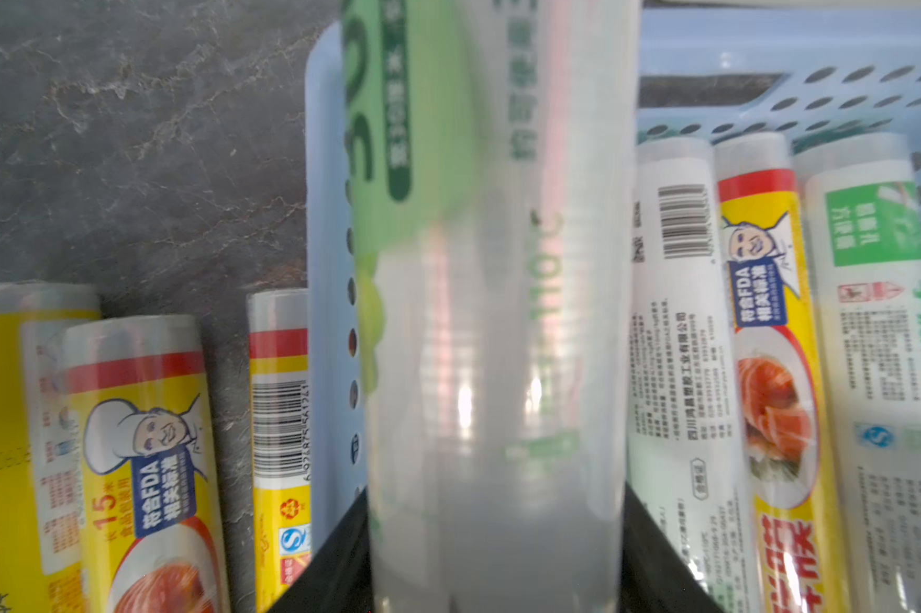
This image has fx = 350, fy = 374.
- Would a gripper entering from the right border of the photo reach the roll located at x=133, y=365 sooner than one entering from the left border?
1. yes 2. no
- 2.
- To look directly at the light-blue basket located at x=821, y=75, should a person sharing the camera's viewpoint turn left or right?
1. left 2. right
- 2.
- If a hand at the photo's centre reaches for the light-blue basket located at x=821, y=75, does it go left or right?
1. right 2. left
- 1.
